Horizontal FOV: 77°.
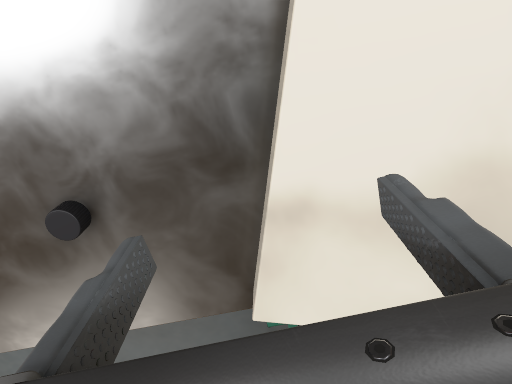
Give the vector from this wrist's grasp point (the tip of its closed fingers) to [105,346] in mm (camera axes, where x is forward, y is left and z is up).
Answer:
(-44, 53, -36)

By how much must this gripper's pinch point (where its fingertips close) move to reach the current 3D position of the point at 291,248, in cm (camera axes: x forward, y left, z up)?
(10.9, -2.7, -3.0)

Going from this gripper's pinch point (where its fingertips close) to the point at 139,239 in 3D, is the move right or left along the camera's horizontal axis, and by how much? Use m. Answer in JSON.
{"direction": "left", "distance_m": 0.056}

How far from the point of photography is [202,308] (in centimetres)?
34.8

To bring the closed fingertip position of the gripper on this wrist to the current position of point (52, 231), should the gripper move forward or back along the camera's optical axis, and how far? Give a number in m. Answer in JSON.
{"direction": "forward", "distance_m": 0.137}

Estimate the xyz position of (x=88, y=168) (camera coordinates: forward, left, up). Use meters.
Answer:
(0.285, 0.148, 0.021)

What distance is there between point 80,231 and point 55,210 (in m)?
0.027

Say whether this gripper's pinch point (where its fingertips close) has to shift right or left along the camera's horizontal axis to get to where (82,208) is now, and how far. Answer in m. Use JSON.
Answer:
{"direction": "left", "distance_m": 0.162}

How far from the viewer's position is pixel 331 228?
0.253 m

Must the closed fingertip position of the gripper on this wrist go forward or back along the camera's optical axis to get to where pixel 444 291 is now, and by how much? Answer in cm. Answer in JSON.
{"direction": "back", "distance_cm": 5.5}

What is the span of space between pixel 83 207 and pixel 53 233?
33mm

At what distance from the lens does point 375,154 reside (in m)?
0.228

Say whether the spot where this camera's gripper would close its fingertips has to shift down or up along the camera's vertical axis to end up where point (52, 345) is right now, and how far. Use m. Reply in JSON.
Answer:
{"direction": "down", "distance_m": 0.030}

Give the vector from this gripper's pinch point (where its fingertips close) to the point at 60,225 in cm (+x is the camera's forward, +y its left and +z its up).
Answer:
(13.4, 17.6, -1.4)

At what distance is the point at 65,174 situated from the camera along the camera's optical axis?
0.288m

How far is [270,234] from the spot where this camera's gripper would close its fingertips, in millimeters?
107

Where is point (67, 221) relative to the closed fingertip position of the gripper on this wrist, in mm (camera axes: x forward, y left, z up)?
(133, 169, -10)

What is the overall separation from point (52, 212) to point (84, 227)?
2.9cm

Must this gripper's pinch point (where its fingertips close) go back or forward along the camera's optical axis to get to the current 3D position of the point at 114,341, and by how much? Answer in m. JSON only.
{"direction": "back", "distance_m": 0.038}

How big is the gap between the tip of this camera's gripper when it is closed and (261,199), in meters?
0.142
